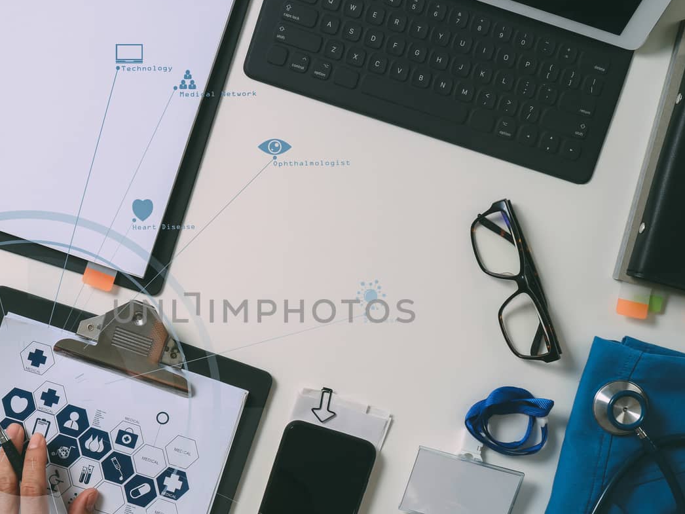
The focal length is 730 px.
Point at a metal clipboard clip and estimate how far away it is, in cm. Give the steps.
Pixel: (130, 346)
Edge pixels: (76, 327), (185, 364)
Apparent size = sqrt((185 - 76)^2 + (364 - 327)^2) = 115 px
Physical size ≈ 8.9 cm
Distance = focal length * physical size / apparent size = 730 * 8.9 / 115 = 56.5 cm
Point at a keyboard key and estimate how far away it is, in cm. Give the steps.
Pixel: (414, 99)
Edge pixels: (361, 82), (466, 115)
Apparent size = sqrt((466 - 361)^2 + (115 - 82)^2) = 110 px
Physical size ≈ 8.6 cm
Distance = focal length * physical size / apparent size = 730 * 8.6 / 110 = 57.1 cm
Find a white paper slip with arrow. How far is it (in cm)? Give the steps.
Pixel: (342, 414)
Edge pixels: (296, 400), (388, 430)
Apparent size = sqrt((388 - 296)^2 + (430 - 400)^2) = 97 px
Physical size ≈ 7.7 cm
Distance = focal length * physical size / apparent size = 730 * 7.7 / 97 = 57.9 cm
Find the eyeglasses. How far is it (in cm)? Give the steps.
Pixel: (521, 270)
Edge pixels: (492, 205), (542, 360)
Apparent size = sqrt((542 - 492)^2 + (360 - 205)^2) = 163 px
Physical size ≈ 13.0 cm
Distance = focal length * physical size / apparent size = 730 * 13.0 / 163 = 58.2 cm
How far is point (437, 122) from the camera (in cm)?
57.1
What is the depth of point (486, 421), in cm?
57.1
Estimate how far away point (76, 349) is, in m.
0.564
